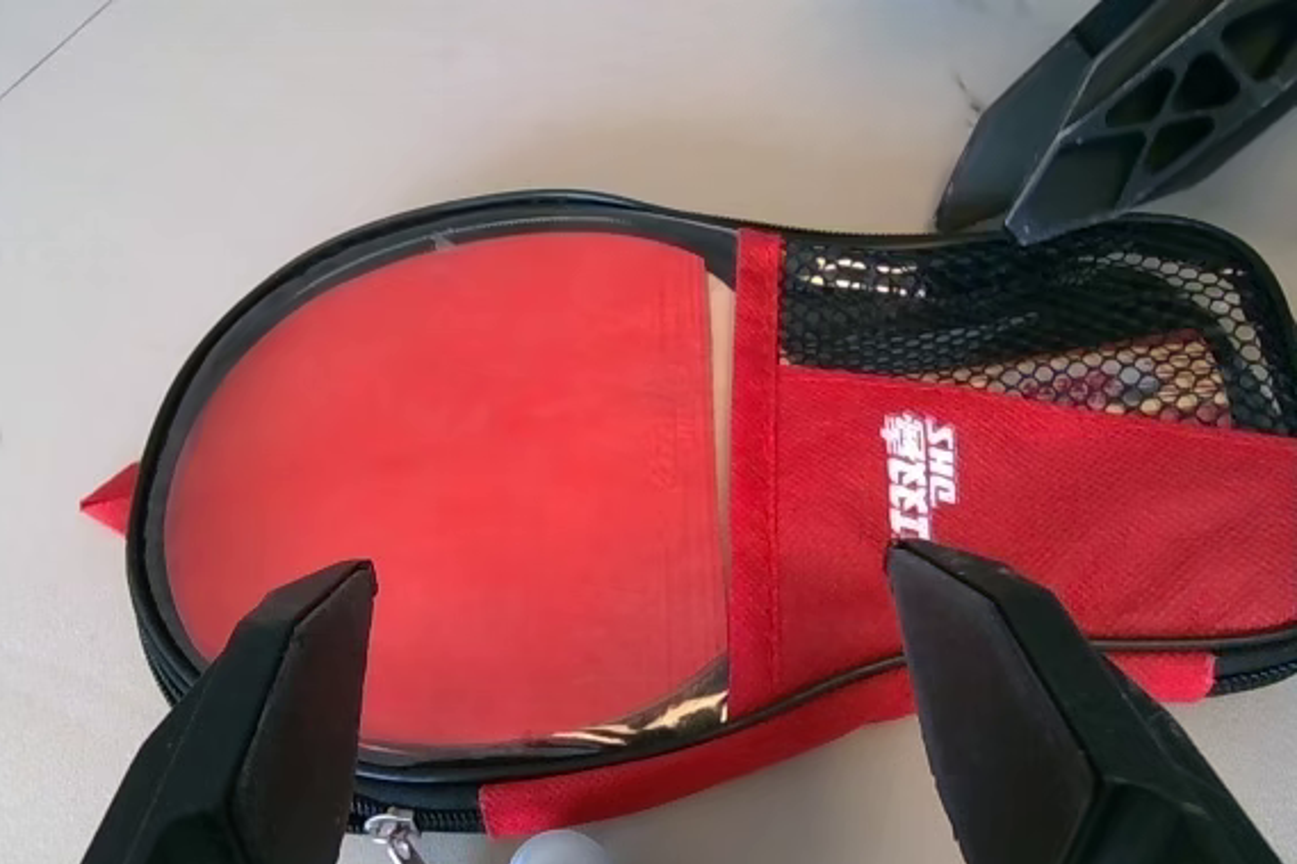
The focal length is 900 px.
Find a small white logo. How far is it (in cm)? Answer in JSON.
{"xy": [919, 443], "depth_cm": 19.5}
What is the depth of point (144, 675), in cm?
21.3
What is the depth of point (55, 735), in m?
0.207
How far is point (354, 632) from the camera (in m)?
0.117
